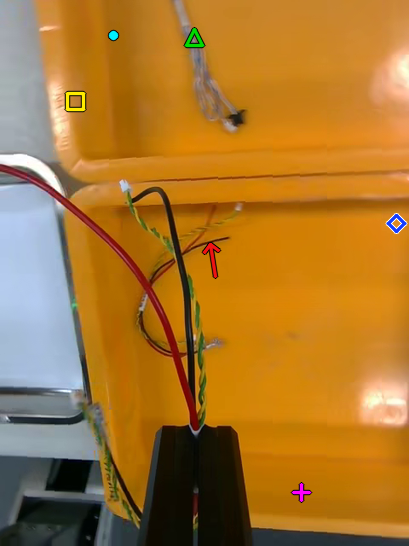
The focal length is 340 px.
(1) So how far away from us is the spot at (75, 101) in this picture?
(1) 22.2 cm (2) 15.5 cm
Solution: 1
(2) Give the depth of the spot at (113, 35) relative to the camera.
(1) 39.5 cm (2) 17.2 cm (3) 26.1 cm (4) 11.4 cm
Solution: 3
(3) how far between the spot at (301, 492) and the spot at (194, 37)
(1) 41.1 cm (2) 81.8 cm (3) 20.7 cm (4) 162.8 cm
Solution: 1
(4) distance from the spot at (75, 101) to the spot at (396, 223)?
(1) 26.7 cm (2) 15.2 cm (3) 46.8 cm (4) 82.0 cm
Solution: 1
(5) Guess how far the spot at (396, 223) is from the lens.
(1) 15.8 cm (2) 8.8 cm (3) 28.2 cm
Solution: 3
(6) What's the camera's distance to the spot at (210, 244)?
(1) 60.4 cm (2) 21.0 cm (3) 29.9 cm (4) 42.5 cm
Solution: 3
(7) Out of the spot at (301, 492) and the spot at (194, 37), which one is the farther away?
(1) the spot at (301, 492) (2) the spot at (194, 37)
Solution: 1
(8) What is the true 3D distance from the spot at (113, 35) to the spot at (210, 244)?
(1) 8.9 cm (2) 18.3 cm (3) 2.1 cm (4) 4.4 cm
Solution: 2
